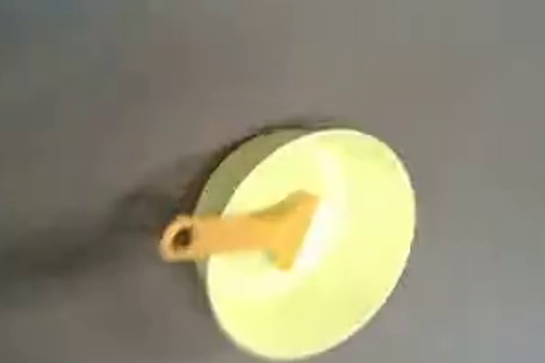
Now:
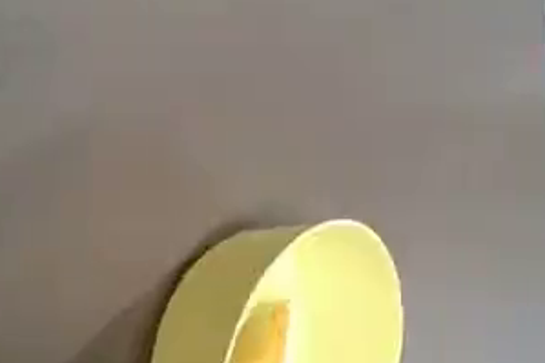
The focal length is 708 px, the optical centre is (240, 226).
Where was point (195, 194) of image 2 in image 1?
[256, 91]
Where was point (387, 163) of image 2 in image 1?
[461, 115]
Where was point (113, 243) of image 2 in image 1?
[180, 108]
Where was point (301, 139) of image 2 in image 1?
[368, 72]
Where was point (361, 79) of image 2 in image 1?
[446, 35]
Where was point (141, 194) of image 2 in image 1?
[209, 79]
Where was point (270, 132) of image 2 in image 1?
[338, 59]
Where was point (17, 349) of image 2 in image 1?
[94, 159]
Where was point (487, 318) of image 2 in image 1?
out of view
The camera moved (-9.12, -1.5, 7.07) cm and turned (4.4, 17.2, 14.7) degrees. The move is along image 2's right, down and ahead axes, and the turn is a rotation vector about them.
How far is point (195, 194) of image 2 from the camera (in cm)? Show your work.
Same point in image 1: (256, 91)
Lens distortion: small
Corrected for the turn = (256, 91) rotated by (-4.4, -17.2, -14.7) degrees = (12, 170)
Disparity in x = 12 - 195 = -183 px
Pixels from centre = 12 - 240 = -228 px
Depth = (focal length × move right - pixels from centre × move ahead) / disparity = (708 × (-9.12) - (-228) × 7.07) / (-183) = (-6456.96 - (-1611.96)) / (-183) = -4845 / (-183) = 26.5 cm
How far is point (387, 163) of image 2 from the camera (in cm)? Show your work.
Same point in image 1: (461, 115)
Lens distortion: small
Corrected for the turn = (461, 115) rotated by (-4.4, -17.2, -14.7) degrees = (216, 150)
Disparity in x = 216 - 387 = -171 px
Pixels from centre = 216 - 240 = -24 px
Depth = (focal length × move right - pixels from centre × move ahead) / disparity = (708 × (-9.12) - (-24) × 7.07) / (-171) = (-6456.96 - (-169.68)) / (-171) = -6287.28 / (-171) = 36.8 cm
